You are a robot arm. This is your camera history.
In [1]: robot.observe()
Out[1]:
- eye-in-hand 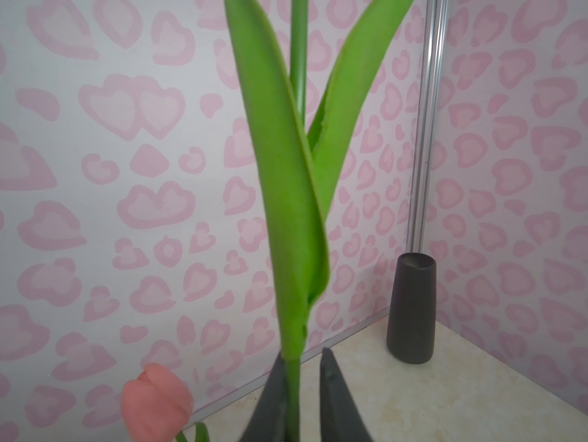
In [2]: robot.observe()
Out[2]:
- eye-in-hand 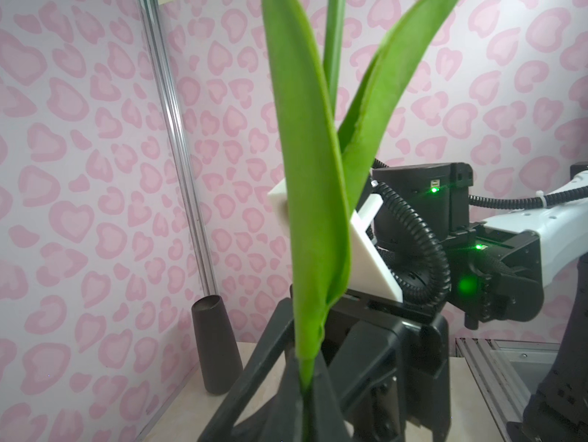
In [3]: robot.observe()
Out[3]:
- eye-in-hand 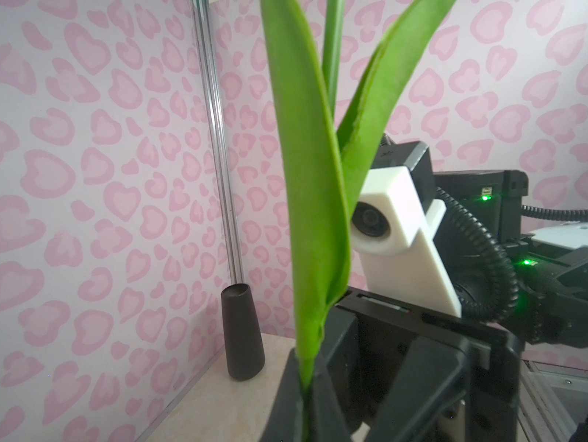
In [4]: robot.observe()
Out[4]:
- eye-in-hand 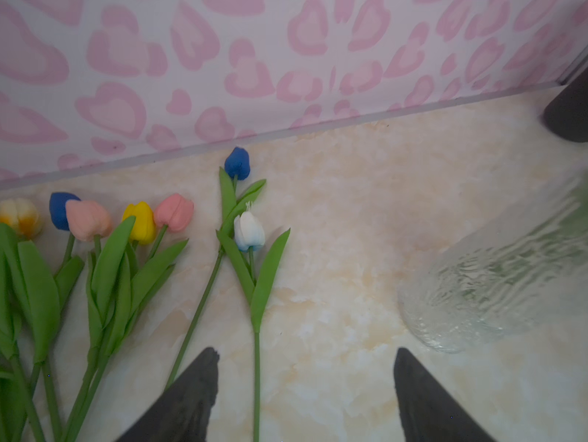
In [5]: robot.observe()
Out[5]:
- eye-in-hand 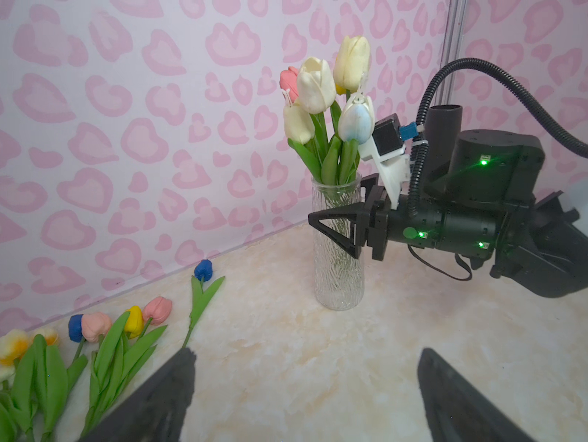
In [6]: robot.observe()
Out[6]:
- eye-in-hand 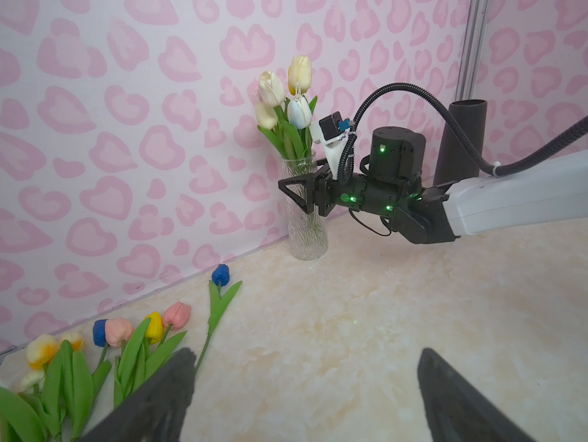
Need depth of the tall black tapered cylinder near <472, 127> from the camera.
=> Around 52.1 cm.
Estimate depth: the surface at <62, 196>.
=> That's 41.7 cm.
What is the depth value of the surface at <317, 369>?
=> Maybe 33.1 cm.
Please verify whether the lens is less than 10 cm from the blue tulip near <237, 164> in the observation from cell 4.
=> Nope
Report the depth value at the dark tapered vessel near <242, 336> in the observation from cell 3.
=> The depth is 61.3 cm.
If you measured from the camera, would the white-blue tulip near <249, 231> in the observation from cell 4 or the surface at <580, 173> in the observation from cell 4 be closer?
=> The surface at <580, 173> in the observation from cell 4.
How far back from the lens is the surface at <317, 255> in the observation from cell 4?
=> Approximately 29.8 cm.
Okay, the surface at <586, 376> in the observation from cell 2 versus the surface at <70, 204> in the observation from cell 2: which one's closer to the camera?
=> That's the surface at <586, 376> in the observation from cell 2.
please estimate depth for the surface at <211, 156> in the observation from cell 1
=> It's 40.6 cm away.
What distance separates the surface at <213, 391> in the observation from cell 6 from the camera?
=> About 33.1 cm.
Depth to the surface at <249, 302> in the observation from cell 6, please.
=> It's roughly 44.9 cm from the lens.
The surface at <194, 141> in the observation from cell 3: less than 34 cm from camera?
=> Nope
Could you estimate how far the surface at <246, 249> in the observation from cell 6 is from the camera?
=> The depth is 60.1 cm.
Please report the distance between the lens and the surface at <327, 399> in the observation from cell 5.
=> 29.4 cm, roughly.
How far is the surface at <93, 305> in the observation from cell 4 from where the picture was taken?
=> Looks like 23.1 cm.
